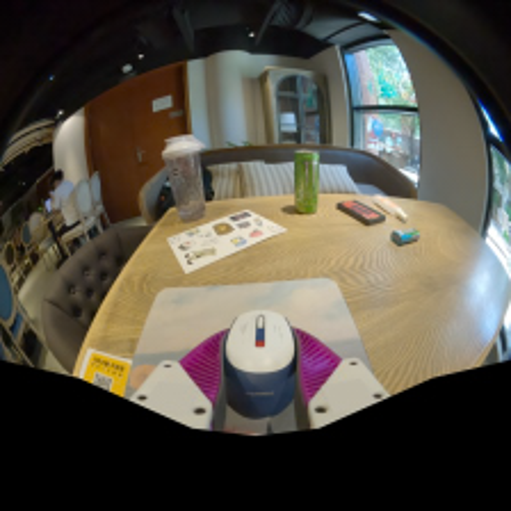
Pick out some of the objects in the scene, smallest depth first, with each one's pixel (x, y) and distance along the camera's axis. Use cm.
1. grey mouse pad: [179, 320], 23.2 cm
2. white sticker sheet: [204, 245], 38.3 cm
3. clear plastic tumbler: [181, 153], 38.5 cm
4. green can: [306, 165], 40.2 cm
5. white pen: [382, 201], 49.2 cm
6. striped cushion: [334, 179], 117.3 cm
7. striped cushion: [256, 179], 118.5 cm
8. striped cushion: [226, 183], 128.1 cm
9. glass door cabinet: [295, 103], 200.8 cm

